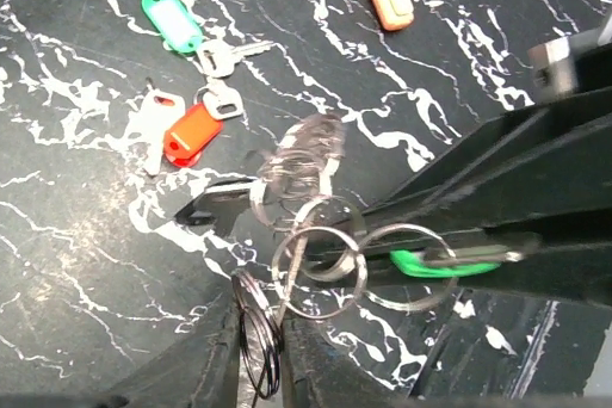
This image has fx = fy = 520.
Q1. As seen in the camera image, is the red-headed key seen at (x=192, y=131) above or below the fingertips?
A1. Above

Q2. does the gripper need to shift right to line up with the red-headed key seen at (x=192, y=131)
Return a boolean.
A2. False

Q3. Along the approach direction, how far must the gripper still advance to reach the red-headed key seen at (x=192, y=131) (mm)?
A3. 172

